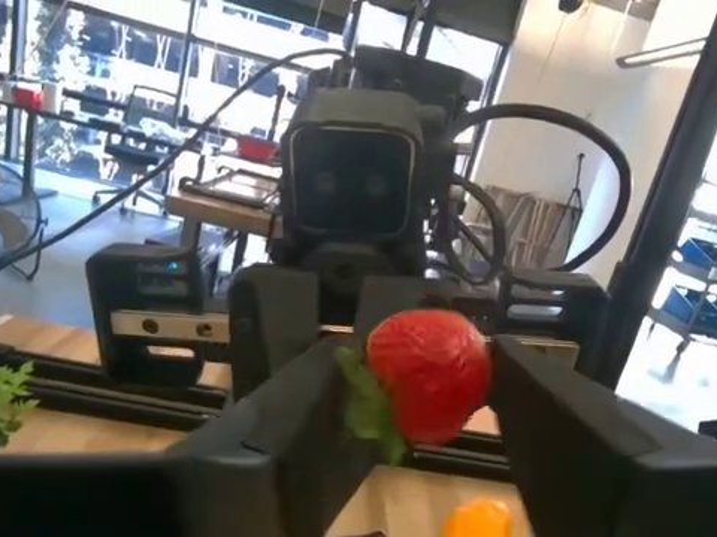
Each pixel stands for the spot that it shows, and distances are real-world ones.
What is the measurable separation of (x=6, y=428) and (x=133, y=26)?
453.4 centimetres

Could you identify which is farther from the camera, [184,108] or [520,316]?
[184,108]

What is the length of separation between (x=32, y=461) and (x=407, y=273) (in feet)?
0.518

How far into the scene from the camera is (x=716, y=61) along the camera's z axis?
456 mm

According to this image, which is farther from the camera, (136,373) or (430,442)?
(136,373)

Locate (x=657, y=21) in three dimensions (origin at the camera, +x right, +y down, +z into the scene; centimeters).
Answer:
(245.0, -202.2, 382.0)

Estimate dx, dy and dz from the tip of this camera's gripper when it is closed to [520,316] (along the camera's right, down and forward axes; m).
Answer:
(0.046, -0.002, 0.070)

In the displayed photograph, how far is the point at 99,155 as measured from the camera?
13.837ft

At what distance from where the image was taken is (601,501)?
62mm

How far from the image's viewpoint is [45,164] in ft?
13.807

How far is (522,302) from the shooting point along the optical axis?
178 mm

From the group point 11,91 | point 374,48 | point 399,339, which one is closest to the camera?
point 399,339

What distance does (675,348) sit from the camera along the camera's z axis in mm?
3839

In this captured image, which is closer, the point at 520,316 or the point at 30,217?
the point at 520,316

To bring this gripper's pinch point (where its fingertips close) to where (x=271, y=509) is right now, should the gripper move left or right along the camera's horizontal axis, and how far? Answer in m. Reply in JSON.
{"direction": "left", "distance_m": 0.025}

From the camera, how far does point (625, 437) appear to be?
0.060 meters

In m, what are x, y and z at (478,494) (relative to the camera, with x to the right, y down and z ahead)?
(0.140, 0.264, 0.552)

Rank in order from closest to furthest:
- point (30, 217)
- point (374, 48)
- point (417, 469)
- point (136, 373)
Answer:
point (136, 373) → point (374, 48) → point (417, 469) → point (30, 217)

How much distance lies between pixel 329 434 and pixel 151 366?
136 mm

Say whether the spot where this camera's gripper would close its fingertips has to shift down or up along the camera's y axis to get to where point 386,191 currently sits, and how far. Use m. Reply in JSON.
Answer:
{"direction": "up", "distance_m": 0.048}

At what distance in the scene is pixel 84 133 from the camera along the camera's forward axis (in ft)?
13.654

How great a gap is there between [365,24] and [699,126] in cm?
406.8

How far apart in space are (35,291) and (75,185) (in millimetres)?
1978

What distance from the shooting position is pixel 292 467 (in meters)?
0.061

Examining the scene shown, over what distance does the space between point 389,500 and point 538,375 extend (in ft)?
1.602

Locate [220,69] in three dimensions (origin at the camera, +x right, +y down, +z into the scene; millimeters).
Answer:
(-1162, -1685, 4143)

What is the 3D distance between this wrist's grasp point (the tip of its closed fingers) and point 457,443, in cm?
55.5
